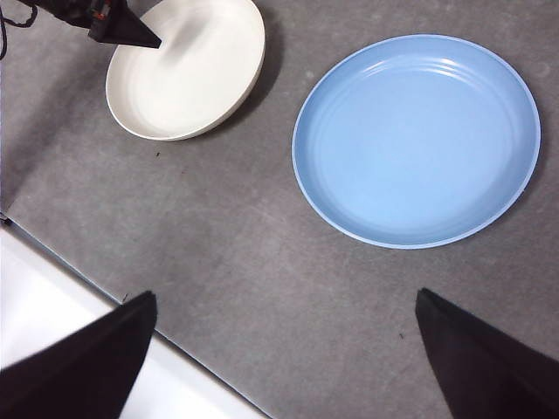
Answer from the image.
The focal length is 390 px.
The white plate seen at (188, 70): does the gripper go up or down in its camera picture to point straight at it?
A. up
B. down

A. up

The gripper should point straight at the blue plate seen at (418, 140). How far must it move in each in-plane direction?
A. left 0.118 m, up 0.000 m
B. right 0.118 m, up 0.000 m

B. right 0.118 m, up 0.000 m

Is the white strip seen at (39, 301) within a radius of 0.72 m around the gripper fingertips?
A. No
B. Yes

B. Yes

The blue plate seen at (418, 140): still ahead of the fingertips after they advance 0.36 m in the direction they face?
A. No
B. Yes

A. No

For this image, determine the depth of the white plate seen at (188, 70).
A. 1.427 m
B. 0.672 m
C. 0.461 m
D. 0.979 m

C. 0.461 m

Where does the white plate seen at (188, 70) sit laterally compared with the fingertips?
A. right 0.115 m
B. left 0.115 m

B. left 0.115 m

